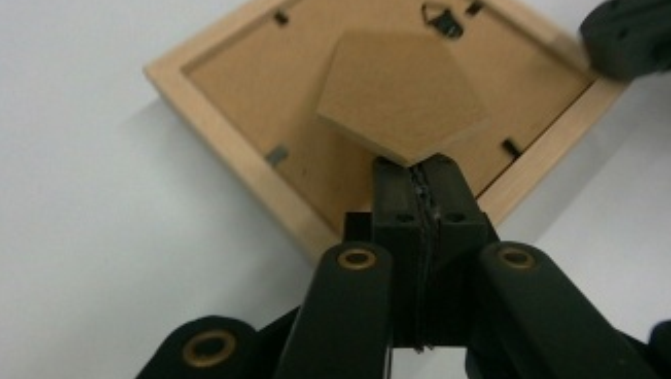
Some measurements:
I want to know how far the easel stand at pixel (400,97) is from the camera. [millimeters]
The distance from the camera to the easel stand at pixel (400,97) is 119 millimeters.
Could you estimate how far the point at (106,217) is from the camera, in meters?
Seen from the camera, the point at (106,217) lies at a depth of 0.169 meters.
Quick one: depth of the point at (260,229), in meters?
From the lens, the point at (260,229) is about 0.164 meters away.
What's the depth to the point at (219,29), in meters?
The point at (219,29) has a depth from the camera of 0.164 meters.
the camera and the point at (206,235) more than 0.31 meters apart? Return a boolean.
false
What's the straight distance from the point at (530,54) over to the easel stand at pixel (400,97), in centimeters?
From the point at (530,54) to the easel stand at pixel (400,97) it is 6.9 centimeters.
